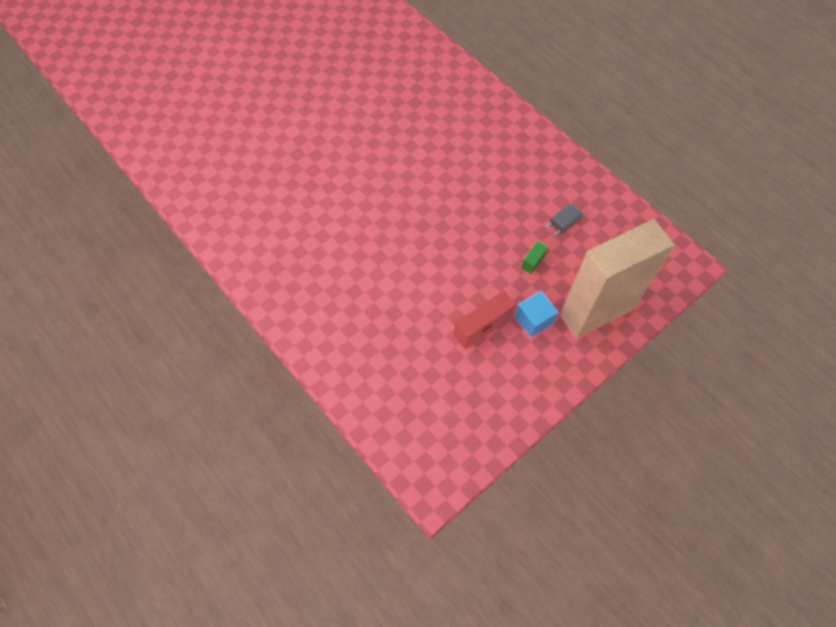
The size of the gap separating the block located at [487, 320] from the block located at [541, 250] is 74 millimeters.
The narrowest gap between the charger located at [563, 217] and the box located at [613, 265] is 124 millimeters.
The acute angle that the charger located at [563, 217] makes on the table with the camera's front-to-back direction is 50°.
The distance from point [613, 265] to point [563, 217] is 267 millimeters.
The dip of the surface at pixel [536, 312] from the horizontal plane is 1°.
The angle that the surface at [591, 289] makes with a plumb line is 0°.
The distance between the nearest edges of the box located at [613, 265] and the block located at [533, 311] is 18 millimeters.
